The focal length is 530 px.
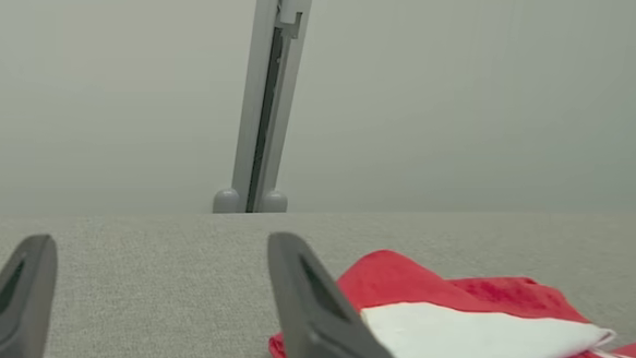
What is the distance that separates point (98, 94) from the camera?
2.276 feet

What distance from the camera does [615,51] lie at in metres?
0.95

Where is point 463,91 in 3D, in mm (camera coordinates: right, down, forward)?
(210, -128, 887)

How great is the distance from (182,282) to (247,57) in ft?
1.51

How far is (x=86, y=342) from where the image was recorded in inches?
11.24

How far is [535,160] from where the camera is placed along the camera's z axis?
0.99 meters

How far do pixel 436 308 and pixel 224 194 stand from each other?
568mm

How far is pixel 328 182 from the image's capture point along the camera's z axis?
0.88 m

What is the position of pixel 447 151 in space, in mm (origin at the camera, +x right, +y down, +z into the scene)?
(198, -41, 928)

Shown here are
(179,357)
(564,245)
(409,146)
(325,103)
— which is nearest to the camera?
(179,357)

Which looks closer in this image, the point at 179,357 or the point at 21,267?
the point at 21,267

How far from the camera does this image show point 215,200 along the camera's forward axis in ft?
2.73

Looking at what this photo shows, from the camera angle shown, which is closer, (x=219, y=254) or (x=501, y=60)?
(x=219, y=254)

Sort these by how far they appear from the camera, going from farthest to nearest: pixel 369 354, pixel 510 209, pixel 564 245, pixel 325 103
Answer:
1. pixel 510 209
2. pixel 325 103
3. pixel 564 245
4. pixel 369 354

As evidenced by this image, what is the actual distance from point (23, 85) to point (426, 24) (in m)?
0.56

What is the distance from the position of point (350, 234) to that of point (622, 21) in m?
0.66

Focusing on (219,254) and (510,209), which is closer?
(219,254)

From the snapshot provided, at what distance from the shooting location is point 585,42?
0.92 metres

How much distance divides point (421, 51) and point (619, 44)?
319 millimetres

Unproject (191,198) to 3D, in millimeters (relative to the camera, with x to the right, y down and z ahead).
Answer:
(-191, 30, 814)

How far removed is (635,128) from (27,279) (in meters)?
1.11

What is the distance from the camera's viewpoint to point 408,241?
1.608ft

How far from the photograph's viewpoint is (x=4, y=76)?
0.64m
